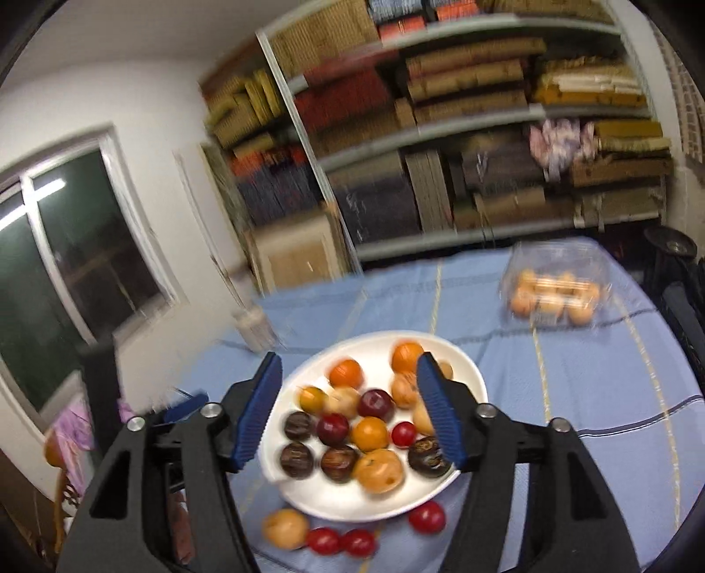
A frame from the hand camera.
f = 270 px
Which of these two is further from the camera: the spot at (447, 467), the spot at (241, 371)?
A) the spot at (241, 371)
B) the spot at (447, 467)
A) the spot at (241, 371)
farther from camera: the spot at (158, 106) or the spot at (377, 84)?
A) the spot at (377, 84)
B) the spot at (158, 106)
B) the spot at (158, 106)
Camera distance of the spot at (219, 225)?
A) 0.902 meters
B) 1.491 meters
B) 1.491 meters
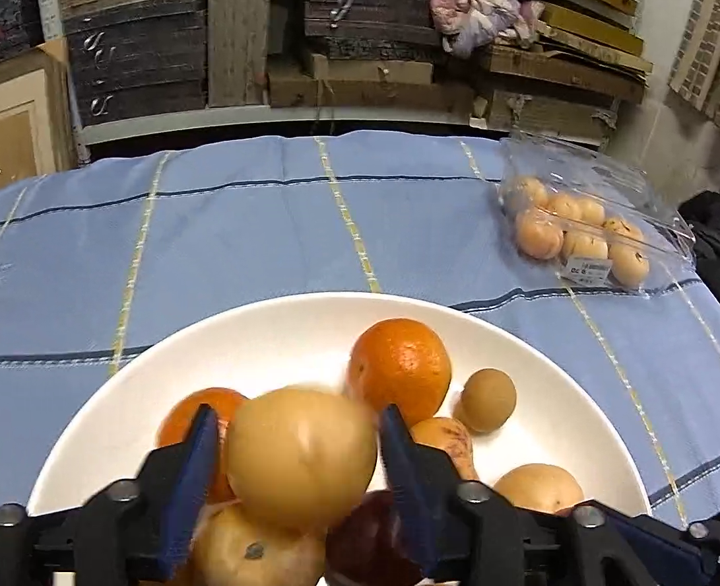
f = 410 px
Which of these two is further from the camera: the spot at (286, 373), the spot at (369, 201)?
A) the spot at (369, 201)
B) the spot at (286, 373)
A) the spot at (369, 201)
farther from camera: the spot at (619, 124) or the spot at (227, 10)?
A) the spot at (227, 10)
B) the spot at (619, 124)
B) the spot at (619, 124)
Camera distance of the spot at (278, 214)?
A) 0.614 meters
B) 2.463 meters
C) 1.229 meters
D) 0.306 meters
D) 0.306 meters
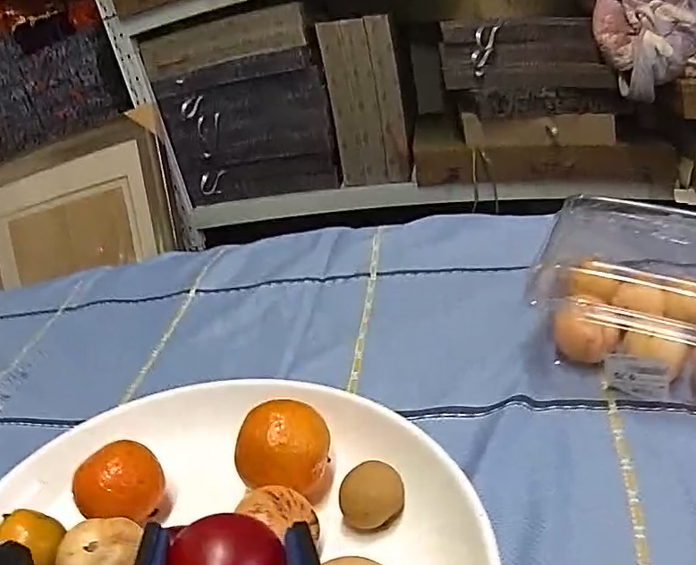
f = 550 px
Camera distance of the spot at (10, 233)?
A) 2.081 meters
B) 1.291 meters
B) 1.291 meters
